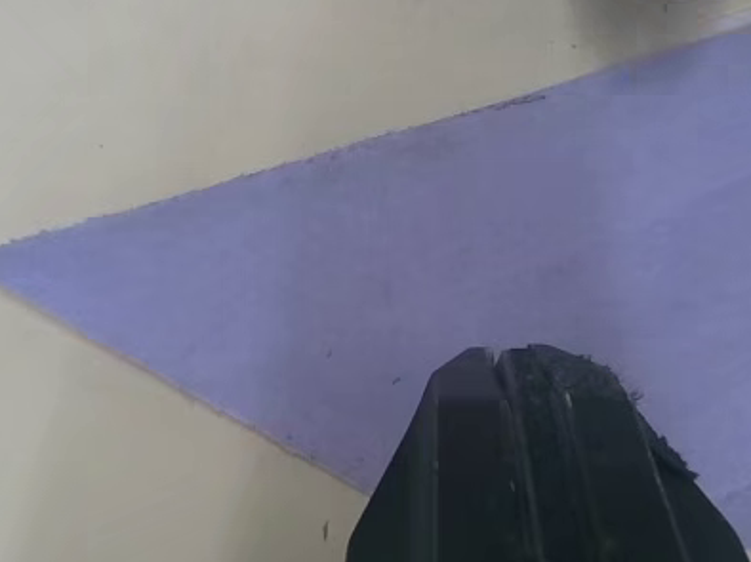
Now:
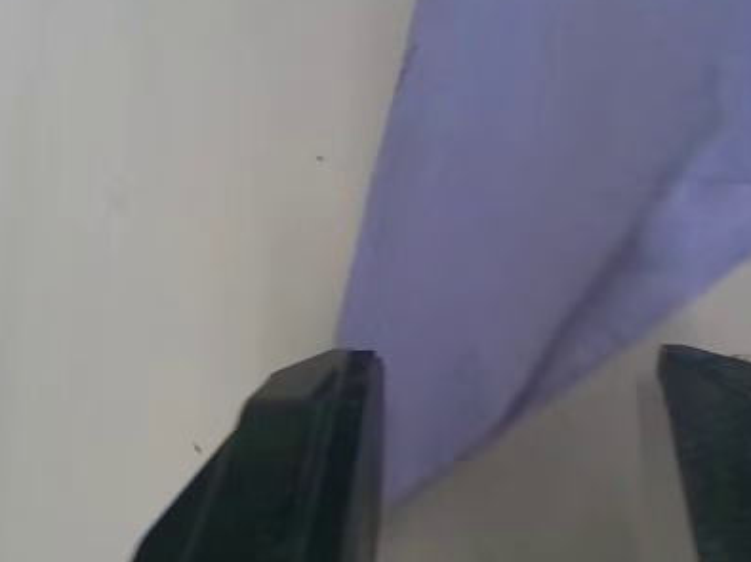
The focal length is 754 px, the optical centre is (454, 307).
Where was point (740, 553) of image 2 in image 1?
on the gripper
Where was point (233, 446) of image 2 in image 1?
on the gripper
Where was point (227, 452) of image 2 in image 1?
on the gripper
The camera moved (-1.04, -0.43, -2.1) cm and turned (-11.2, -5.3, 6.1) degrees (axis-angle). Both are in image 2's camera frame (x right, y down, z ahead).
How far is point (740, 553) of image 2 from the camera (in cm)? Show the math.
In image 1: it moves with the camera, so can't triangulate
Depth by eye ≈ 7.5 cm
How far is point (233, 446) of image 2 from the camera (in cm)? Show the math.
In image 1: it moves with the camera, so can't triangulate
Depth by eye ≈ 7.1 cm
